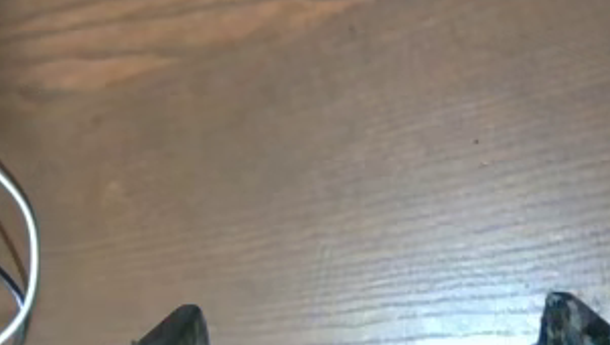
Q: What's the camera-distance offset of the spot at pixel (5, 41) beyond the spot at pixel (542, 295)? Roughly is fine.
A: My estimate is 11 centimetres.
Q: What's the camera-distance offset of the spot at pixel (193, 151) beyond the spot at pixel (373, 25)? Roughly is fine.
A: My estimate is 5 centimetres.
Q: distance camera the spot at pixel (213, 228)
Roughly is fine.
A: I'd say 33 centimetres.
